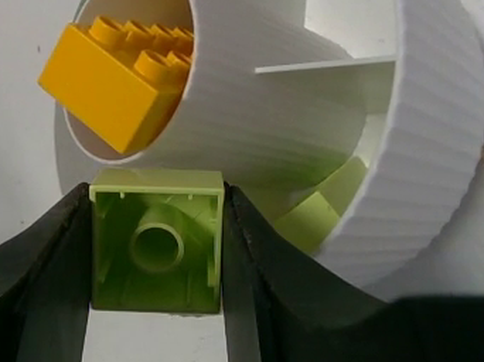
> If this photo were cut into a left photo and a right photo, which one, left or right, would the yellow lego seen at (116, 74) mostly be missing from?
right
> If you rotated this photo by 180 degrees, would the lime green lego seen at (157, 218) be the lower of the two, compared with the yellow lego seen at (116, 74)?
no
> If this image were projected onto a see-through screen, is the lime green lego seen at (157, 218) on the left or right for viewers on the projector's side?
left
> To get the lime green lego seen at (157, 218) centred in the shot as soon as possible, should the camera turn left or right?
left
